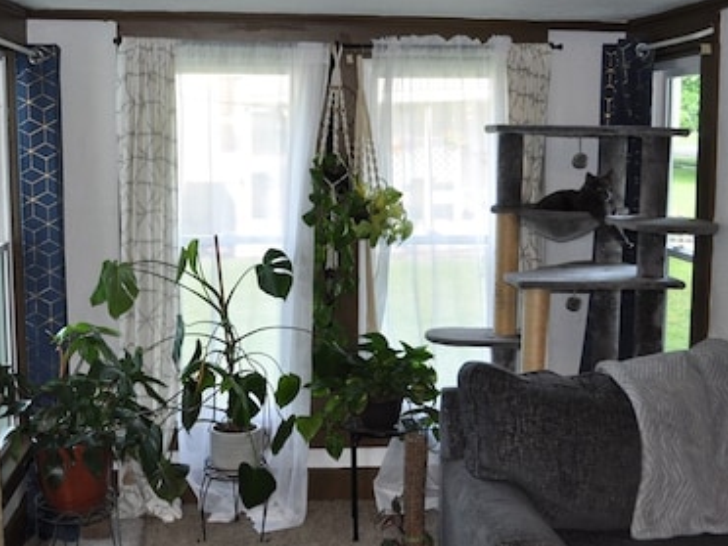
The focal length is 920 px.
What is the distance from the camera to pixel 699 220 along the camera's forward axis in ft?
11.0

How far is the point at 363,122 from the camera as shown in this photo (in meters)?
3.88

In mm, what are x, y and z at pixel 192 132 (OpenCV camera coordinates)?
(-727, -597, 3830)

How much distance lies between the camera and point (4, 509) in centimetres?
340

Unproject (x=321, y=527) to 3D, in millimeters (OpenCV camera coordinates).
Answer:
(-177, 1047, 3843)

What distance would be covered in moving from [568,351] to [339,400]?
4.10 ft

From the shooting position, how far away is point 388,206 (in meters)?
3.75

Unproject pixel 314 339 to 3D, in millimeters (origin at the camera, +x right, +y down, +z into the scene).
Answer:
(-215, 281, 3915)

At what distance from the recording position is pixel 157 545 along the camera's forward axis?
11.9 feet

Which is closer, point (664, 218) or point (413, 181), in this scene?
point (664, 218)

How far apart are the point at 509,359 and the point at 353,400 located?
2.09ft

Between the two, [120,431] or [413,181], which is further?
[413,181]

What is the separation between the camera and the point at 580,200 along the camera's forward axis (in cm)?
352

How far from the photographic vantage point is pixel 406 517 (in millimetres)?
3067

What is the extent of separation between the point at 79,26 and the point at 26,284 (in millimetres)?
1115

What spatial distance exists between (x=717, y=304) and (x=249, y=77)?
2.03 metres

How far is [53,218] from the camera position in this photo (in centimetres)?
378

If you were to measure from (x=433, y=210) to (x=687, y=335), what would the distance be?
1.15 metres

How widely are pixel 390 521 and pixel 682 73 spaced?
2.18m

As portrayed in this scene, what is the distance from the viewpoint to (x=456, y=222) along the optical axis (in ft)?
13.2
